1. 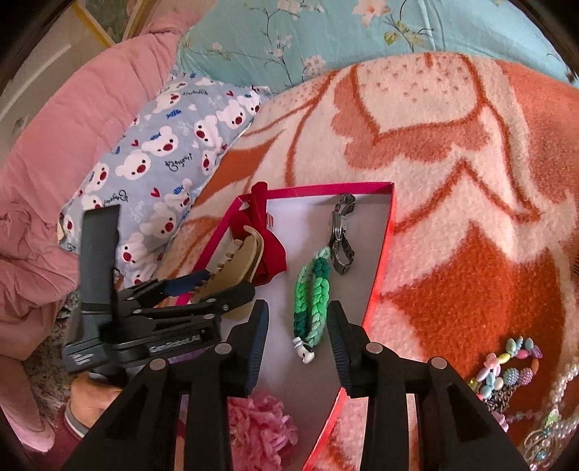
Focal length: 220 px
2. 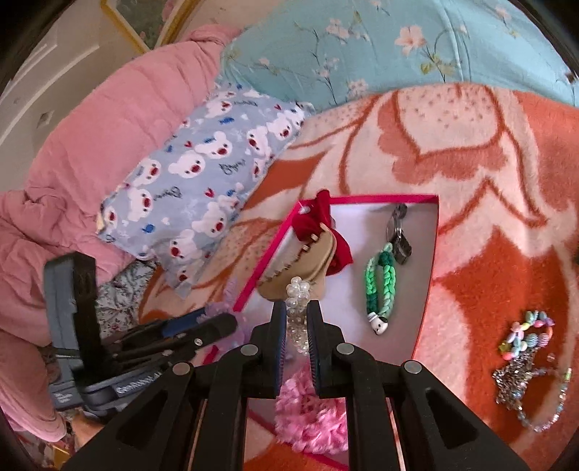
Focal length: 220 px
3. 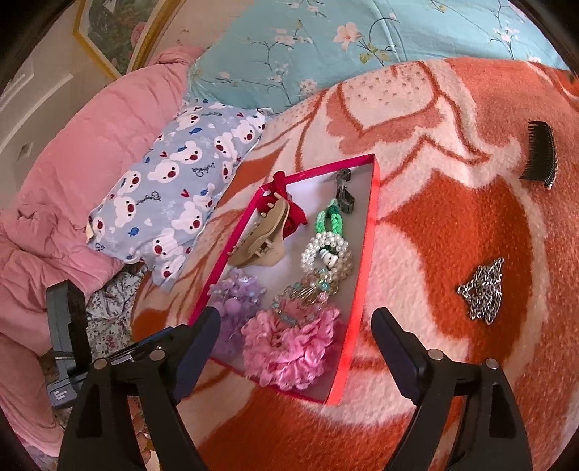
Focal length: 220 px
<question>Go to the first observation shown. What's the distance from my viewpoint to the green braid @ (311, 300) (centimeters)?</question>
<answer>about 17.7 centimeters</answer>
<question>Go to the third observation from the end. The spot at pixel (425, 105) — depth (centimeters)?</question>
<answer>about 21.7 centimeters</answer>
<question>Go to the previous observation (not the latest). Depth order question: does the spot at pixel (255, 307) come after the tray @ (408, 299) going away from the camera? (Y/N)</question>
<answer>Y</answer>
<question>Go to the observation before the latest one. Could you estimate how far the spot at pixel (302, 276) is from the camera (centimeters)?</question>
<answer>about 23.2 centimeters</answer>
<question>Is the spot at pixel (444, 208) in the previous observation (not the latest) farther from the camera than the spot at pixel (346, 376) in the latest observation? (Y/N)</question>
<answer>Y</answer>
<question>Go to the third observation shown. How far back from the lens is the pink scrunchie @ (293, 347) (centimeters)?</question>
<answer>about 15.2 centimeters</answer>
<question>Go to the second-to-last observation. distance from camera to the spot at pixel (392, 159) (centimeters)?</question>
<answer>about 30.9 centimeters</answer>
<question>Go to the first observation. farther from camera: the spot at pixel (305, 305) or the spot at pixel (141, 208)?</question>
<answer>the spot at pixel (141, 208)</answer>
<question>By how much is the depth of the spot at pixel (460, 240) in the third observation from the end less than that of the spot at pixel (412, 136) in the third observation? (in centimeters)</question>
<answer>12.1 centimeters</answer>
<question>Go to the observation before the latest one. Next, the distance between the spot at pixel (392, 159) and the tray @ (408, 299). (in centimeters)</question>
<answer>about 23.1 centimeters</answer>
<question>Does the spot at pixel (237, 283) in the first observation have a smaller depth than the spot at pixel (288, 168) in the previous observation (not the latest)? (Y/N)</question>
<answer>Y</answer>
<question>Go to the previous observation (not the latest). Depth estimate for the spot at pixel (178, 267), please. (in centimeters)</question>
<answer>about 40.9 centimeters</answer>
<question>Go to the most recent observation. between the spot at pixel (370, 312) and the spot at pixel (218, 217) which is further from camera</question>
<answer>the spot at pixel (218, 217)</answer>
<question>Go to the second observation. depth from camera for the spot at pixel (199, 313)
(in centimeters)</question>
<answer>about 19.8 centimeters</answer>
